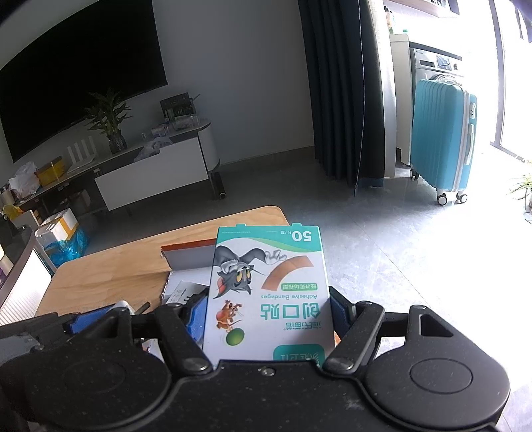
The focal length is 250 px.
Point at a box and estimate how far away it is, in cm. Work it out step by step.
Position in the image: (268, 306)
Endpoints: (208, 296), (329, 294)
Span in pixels = sqrt((329 - 208)^2 + (296 - 294)^2) = 121 px
True span ≈ 6.1 cm
Distance = focal length * true span / span in pixels = 250 * 6.1 / 121 = 12.6 cm
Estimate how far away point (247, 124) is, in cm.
149.4
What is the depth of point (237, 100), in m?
1.382
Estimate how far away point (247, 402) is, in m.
0.045
